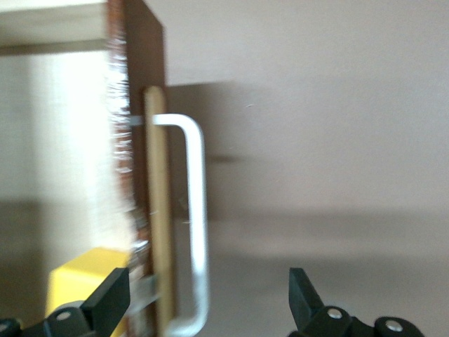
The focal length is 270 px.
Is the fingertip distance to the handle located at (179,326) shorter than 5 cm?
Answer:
no
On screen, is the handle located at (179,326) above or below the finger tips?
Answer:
below
